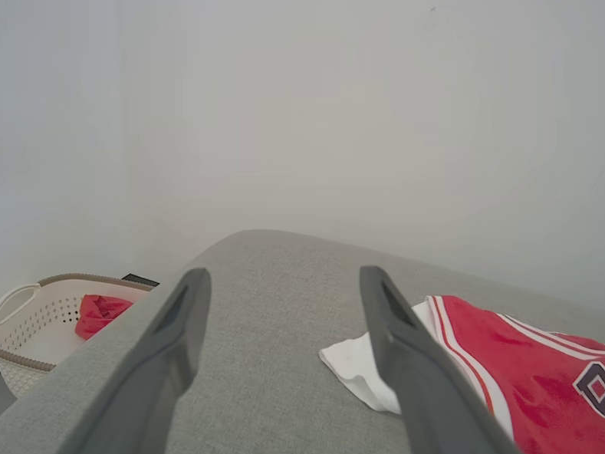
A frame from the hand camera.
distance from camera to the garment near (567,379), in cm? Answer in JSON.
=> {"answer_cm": 27.5}
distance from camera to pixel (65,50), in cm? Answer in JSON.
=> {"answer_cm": 64.2}
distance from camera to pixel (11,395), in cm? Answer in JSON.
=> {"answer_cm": 62.8}
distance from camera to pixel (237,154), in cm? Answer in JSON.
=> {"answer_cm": 74.5}
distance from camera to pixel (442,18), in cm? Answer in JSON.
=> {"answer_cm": 54.3}
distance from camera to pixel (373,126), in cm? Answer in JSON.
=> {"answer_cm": 64.1}
